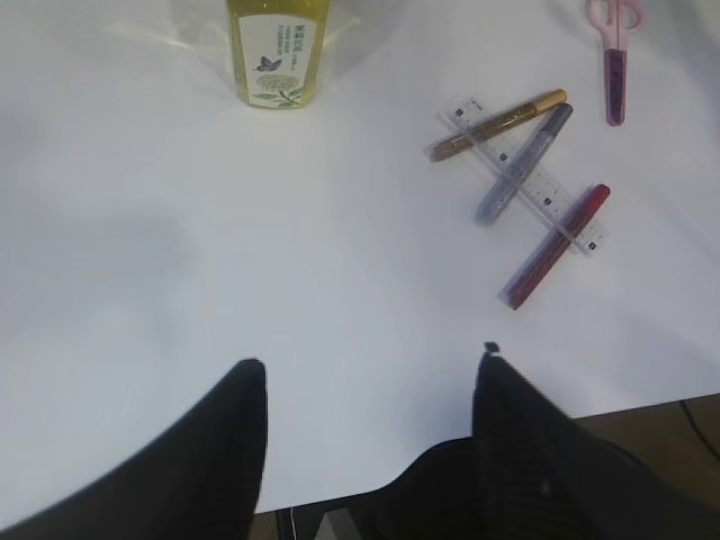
What horizontal-and-vertical displacement aligns the gripper with the bottle at (277, 51)? (Unit: inches) Format: JSON Use signs: + is right and up.
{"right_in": -2.2, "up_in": 2.6}
How should I move, left or right, to get my gripper in line with the ruler at (524, 174)? Format: JSON
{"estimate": "right"}
How much further along its pointing direction must the tool tip go to reach the level of the bottle at (277, 51)? (Unit: inches) Format: JSON
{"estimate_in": 10.1}
How far does the hand need to go straight ahead to be even with the ruler at (524, 174)? (Unit: inches) Format: JSON
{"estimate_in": 13.3}
